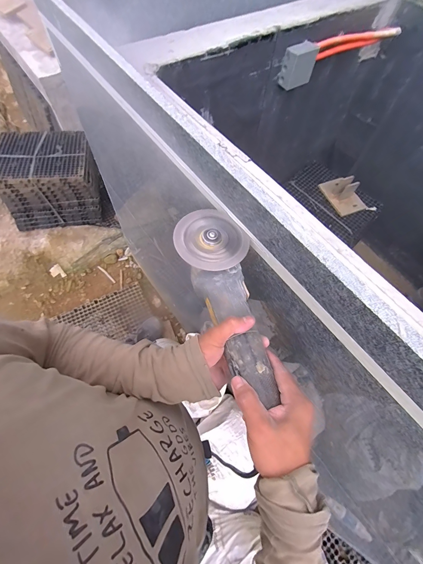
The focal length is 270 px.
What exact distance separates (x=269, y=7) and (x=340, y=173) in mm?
992

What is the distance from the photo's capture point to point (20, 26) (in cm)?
181.1

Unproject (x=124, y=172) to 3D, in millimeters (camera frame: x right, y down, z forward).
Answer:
(-602, -756, 1880)

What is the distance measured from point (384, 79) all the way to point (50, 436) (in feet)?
6.094

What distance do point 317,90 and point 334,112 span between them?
28.1 cm

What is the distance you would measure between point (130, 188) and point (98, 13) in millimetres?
1228

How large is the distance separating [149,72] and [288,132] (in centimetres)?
81.9

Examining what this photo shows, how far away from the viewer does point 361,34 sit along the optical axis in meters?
1.093

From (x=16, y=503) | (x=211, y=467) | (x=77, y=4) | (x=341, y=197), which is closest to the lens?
(x=16, y=503)

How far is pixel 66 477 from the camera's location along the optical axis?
189 mm

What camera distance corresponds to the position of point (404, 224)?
1569 mm

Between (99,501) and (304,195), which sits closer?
(99,501)

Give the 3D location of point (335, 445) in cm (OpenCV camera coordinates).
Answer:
(48.5, 64.2, 107.1)

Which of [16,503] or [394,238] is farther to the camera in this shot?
[394,238]

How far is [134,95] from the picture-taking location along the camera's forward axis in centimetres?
47.5

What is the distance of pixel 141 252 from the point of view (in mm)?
1754

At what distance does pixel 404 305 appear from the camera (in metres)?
0.444

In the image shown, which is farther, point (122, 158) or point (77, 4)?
point (122, 158)

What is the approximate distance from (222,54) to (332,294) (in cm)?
93.0

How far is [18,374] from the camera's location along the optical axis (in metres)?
0.218

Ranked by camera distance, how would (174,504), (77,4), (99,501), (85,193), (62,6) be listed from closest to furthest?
(99,501) → (174,504) → (62,6) → (77,4) → (85,193)

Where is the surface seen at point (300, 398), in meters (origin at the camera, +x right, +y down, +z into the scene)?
(0.098, 0.128, 0.300)

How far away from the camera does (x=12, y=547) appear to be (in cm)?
14.5
